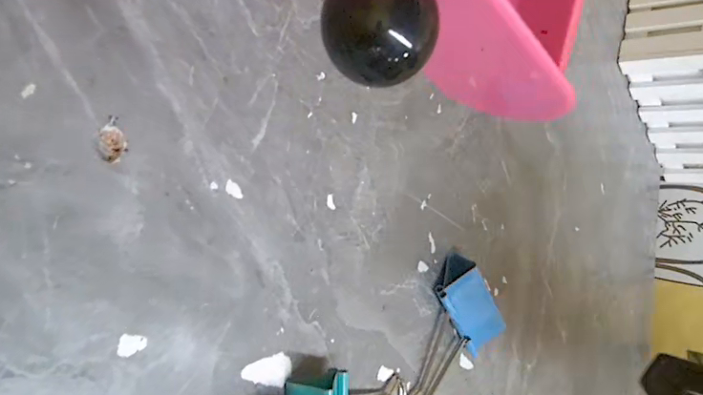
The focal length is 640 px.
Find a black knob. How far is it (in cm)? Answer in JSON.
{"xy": [376, 4], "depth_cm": 15.2}
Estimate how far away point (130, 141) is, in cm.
20.1
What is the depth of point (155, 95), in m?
0.21
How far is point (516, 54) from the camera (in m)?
0.18
